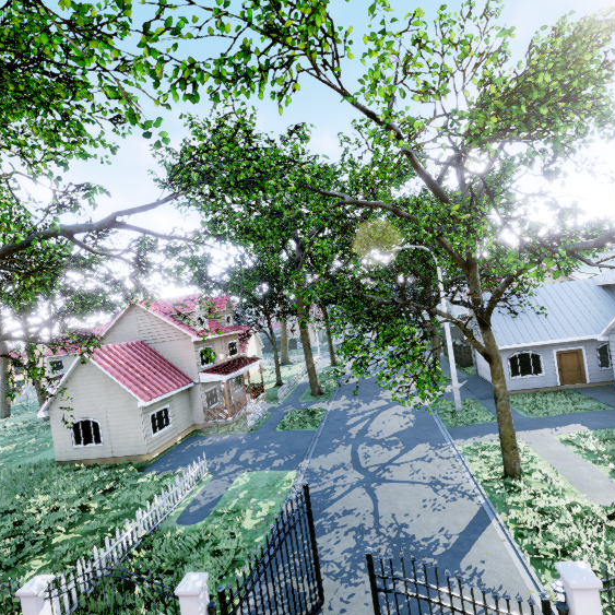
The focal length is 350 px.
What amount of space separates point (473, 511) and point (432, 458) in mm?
4118

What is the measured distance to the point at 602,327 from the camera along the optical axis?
67.5 ft

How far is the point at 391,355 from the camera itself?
11012 millimetres

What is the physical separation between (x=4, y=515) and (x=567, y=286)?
33.1 metres

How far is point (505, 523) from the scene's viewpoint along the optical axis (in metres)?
10.2

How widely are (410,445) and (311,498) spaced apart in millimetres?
6053

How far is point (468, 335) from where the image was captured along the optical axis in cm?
1283

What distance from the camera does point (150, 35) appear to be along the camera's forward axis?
556cm

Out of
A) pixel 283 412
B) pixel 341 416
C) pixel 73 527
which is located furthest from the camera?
pixel 283 412

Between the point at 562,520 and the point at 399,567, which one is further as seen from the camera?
the point at 562,520

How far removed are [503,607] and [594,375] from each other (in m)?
18.8

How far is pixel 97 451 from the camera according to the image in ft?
65.2

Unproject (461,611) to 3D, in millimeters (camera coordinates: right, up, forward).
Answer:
(2421, -4785, 5372)

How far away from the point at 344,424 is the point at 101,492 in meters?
12.9

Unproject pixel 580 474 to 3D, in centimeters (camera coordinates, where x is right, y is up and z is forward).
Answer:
(951, -584, 1196)

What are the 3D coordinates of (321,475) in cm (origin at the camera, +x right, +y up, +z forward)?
(61, -730, 1497)

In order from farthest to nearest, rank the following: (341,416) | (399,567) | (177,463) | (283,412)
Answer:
(283,412), (341,416), (177,463), (399,567)

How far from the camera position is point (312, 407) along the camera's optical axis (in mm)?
25949

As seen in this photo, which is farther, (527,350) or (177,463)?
(527,350)

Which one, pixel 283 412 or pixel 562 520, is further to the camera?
pixel 283 412

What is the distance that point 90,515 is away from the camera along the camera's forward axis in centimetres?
1421

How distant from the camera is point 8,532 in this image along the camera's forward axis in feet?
42.8

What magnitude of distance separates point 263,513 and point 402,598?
235 inches
